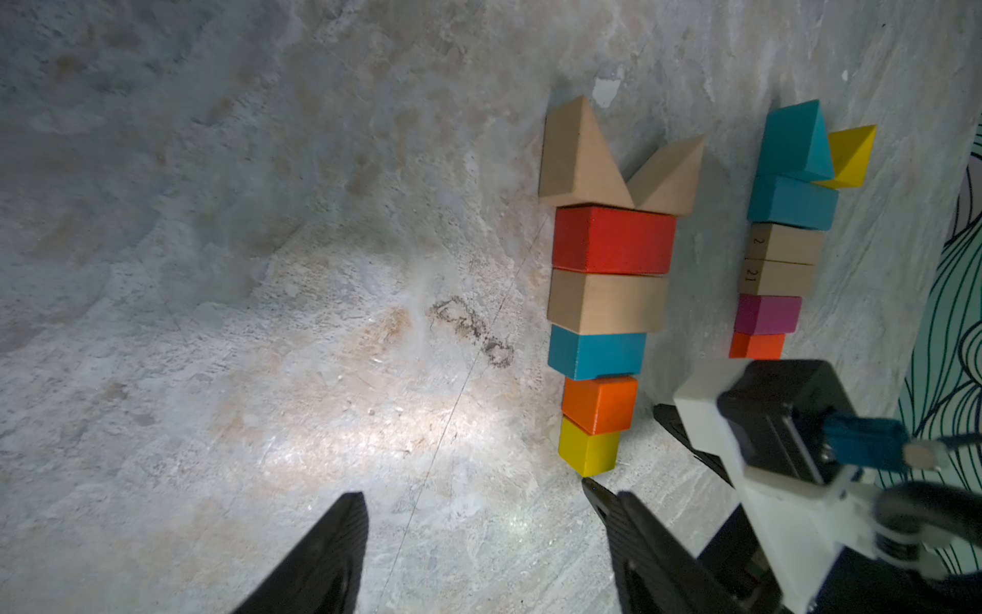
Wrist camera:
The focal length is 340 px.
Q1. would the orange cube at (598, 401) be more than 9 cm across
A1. no

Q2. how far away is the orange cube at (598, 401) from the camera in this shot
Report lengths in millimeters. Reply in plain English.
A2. The depth of the orange cube at (598, 401) is 189 mm.

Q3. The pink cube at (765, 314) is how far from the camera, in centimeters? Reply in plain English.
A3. The pink cube at (765, 314) lies at roughly 26.3 cm from the camera.

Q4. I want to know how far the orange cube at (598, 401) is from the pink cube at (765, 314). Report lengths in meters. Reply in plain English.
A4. The actual distance between the orange cube at (598, 401) and the pink cube at (765, 314) is close to 0.176 m.

